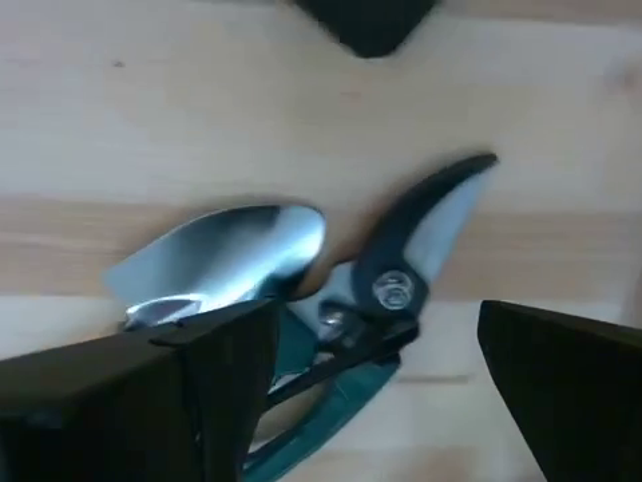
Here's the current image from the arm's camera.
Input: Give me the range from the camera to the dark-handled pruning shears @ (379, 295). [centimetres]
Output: 13.9 cm
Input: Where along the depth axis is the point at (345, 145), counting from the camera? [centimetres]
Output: 12.4 cm
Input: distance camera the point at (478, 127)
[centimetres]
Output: 12.1 cm
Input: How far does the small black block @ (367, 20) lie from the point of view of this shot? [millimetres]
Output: 104 mm
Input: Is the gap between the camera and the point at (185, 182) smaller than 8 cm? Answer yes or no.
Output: no
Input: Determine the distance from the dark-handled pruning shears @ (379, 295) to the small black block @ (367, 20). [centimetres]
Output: 7.9 cm
